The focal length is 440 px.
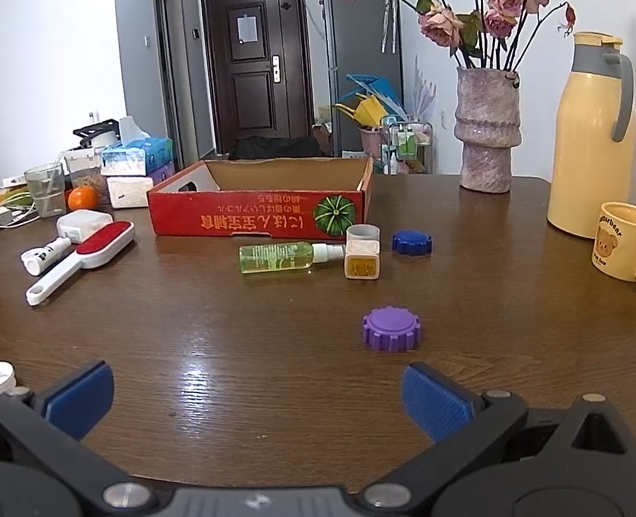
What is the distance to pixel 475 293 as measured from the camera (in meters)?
0.48

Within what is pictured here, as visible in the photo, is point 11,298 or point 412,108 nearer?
point 11,298

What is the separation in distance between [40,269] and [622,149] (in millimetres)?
874

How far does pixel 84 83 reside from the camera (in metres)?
2.71

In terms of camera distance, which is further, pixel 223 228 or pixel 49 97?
pixel 49 97

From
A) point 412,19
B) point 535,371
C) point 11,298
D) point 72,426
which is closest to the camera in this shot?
point 72,426

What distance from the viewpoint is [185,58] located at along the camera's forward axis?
4.03 m

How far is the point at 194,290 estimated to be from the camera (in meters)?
0.51

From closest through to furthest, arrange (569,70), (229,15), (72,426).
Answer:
(72,426), (569,70), (229,15)

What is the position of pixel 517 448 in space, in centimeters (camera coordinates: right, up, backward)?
(4.3, -3.9, -8.1)

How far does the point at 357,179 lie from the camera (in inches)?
31.89

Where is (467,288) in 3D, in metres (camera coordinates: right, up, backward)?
(0.172, -0.034, -0.490)

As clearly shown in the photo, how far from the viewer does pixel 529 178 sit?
0.94 meters

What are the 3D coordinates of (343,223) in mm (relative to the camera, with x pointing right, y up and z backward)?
(36, 48, -612)

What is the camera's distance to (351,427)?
0.31 meters

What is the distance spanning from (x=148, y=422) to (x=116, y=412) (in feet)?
0.10

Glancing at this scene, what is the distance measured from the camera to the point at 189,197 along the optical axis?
631mm

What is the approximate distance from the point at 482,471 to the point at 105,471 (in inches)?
2.31

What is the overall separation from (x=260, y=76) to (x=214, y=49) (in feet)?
2.09

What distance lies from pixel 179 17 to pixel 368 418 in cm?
461.5

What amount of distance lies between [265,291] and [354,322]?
0.381 ft

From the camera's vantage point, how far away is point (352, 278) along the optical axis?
51.8cm
